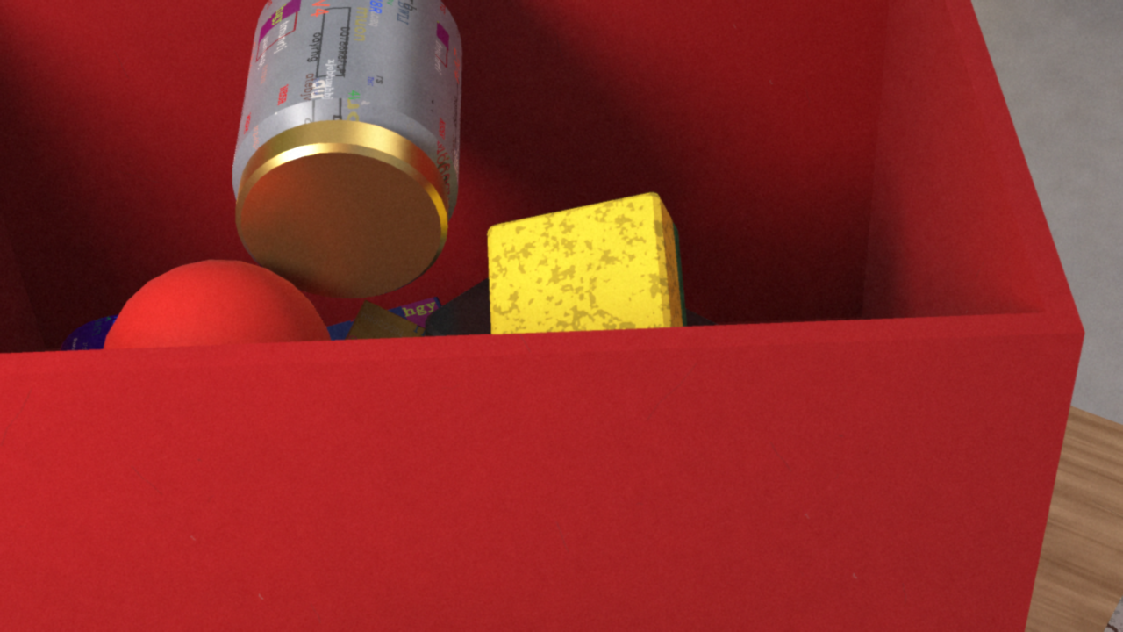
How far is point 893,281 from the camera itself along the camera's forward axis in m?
0.68

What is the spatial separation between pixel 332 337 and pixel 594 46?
161mm

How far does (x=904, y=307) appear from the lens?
658mm

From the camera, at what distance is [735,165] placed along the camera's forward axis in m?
0.71

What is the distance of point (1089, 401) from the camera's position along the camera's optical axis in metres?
2.06

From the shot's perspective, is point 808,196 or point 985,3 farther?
point 985,3

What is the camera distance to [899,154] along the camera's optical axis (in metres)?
0.65

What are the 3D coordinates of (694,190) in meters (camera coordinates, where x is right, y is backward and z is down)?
(0.055, -0.723, -0.052)

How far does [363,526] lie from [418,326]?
0.433 feet

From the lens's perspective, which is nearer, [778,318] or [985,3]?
[778,318]

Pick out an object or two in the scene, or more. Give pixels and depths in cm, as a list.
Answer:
- jar (349, 143): 53.4 cm

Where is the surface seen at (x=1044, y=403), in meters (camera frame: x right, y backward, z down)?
(0.126, -0.454, 0.023)

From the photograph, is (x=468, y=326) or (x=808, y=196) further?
(x=808, y=196)

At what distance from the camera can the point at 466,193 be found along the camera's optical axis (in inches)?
28.51

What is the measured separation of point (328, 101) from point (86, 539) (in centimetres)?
15.3

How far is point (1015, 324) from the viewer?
44.1cm

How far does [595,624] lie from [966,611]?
10.9cm

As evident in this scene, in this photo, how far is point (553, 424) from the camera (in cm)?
45.8
